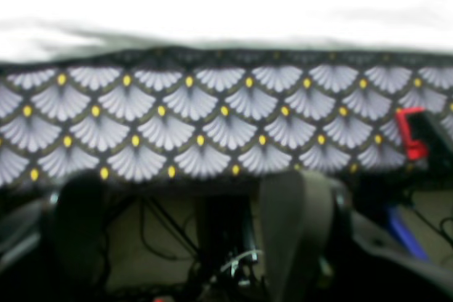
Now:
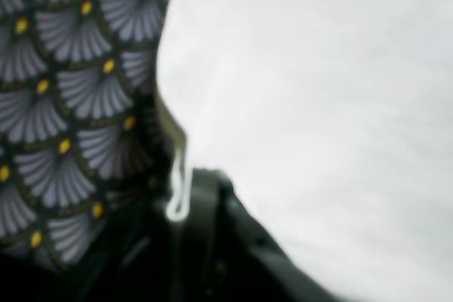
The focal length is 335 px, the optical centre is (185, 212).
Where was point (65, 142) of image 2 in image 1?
out of view
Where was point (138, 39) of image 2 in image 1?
out of view
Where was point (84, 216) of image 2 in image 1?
out of view
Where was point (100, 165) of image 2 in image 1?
out of view
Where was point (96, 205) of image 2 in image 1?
out of view
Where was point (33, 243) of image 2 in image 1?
out of view
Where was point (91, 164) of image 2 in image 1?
out of view
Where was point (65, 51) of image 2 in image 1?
out of view
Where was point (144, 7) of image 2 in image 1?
out of view
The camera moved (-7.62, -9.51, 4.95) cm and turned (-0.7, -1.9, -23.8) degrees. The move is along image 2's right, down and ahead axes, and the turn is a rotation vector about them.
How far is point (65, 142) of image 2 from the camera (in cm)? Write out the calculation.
Match in image 1: out of view, so can't triangulate
Estimated depth ≈ 14.1 cm
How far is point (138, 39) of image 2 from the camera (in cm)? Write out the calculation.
Match in image 1: out of view, so can't triangulate
Estimated depth ≈ 15.1 cm
